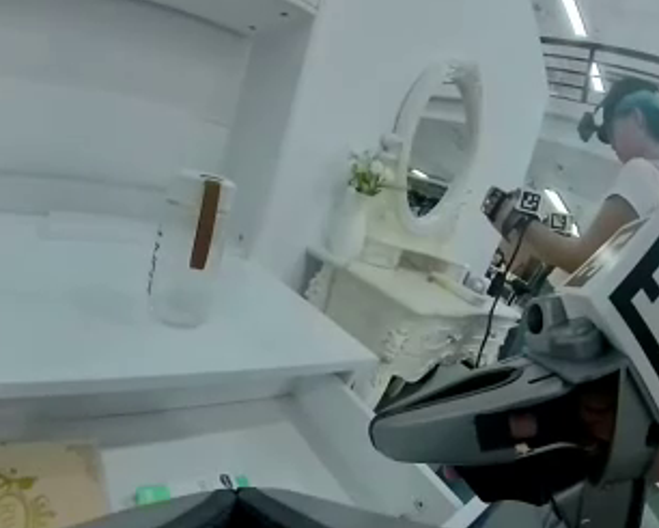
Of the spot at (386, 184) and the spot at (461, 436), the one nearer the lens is the spot at (461, 436).
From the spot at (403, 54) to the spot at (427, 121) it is 31.7 centimeters.
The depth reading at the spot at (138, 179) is 67.8 centimeters.
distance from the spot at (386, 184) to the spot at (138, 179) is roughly 71.4 centimeters
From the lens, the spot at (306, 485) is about 32.5 centimeters away.
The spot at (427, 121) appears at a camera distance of 135.9 centimeters.
